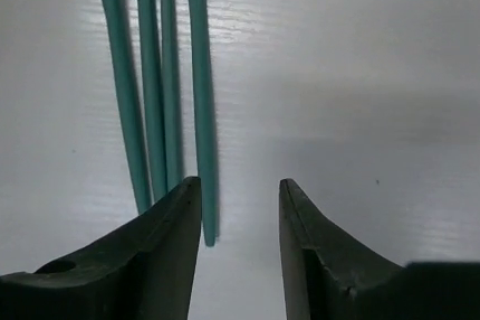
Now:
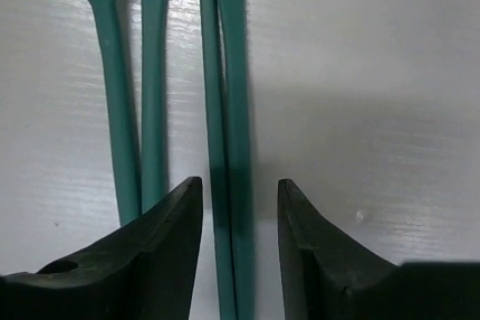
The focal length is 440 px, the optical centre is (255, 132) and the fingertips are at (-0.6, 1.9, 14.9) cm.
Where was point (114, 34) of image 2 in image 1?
[113, 1]
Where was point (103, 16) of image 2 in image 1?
out of view
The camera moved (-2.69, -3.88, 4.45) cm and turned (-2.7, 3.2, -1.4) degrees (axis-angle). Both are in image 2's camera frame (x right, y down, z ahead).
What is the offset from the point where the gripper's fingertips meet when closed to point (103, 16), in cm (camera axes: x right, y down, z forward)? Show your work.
Same point in image 1: out of view, so can't triangulate
Estimated depth: about 13.9 cm
Right of the camera = (x - centre x) * depth / focal length = (103 - 255) * 13.9 / 440 = -4.8 cm
Down from the camera = (y - centre y) * depth / focal length = (16 - 132) * 13.9 / 440 = -3.7 cm
From the fingertips = (right, down, depth) - fingertips = (-4.8, -3.7, 13.9) - (-0.6, 1.9, 14.9) = (-4.2, -5.6, -1.0) cm
Would the fingertips close on that exact spot? no
